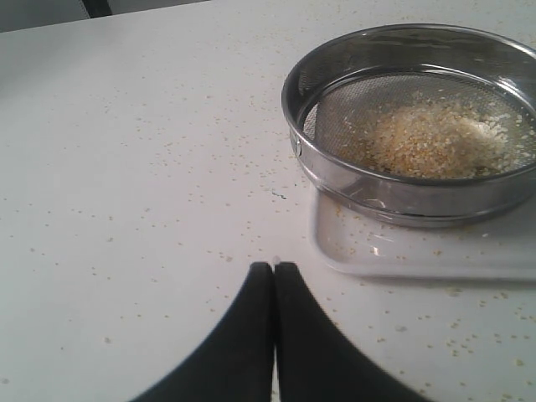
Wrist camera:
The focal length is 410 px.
1. Trimming one side off the image so that the sieve is cut out, which side goes, the left or right?
A. right B. left
A.
2. Dragging the sieve to the right in the image: away from the centre or toward the centre?
A. away from the centre B. toward the centre
A.
3. Is the part of the white tray located at [496, 249] lost if only the left half of the frame is kept?
A. yes B. no
A.
